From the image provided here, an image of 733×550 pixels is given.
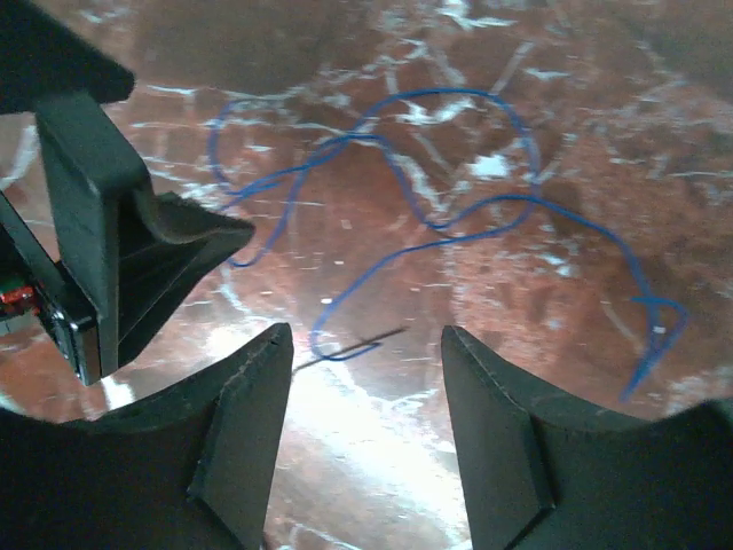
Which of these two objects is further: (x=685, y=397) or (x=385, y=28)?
(x=385, y=28)

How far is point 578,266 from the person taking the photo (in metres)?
0.242

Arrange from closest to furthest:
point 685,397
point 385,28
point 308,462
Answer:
1. point 685,397
2. point 385,28
3. point 308,462

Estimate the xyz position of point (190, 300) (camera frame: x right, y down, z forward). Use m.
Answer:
(-0.119, 0.015, 0.297)

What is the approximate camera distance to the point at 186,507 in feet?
0.222

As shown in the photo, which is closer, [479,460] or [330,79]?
[479,460]

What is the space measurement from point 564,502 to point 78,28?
1.279 ft

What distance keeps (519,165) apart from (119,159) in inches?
8.10

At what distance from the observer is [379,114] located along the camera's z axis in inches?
10.32

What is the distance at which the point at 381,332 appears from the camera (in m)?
0.269

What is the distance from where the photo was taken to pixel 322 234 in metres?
0.274

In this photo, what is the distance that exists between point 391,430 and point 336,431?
3.5 centimetres

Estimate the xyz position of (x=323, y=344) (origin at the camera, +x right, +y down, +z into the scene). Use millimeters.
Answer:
(-28, 41, 278)

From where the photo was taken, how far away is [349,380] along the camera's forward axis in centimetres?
27.5

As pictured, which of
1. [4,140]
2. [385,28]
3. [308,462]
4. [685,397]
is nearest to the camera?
[685,397]

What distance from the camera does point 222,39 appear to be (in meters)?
0.282

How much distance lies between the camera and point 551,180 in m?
0.243

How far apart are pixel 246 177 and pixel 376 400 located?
160 millimetres

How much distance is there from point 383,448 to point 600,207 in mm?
185

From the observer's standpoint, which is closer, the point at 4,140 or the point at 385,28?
the point at 385,28

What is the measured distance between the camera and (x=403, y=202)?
26.2 centimetres

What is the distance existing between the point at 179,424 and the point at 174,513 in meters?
0.013

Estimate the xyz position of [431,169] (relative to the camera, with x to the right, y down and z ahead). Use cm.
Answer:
(3.5, -6.3, 25.7)
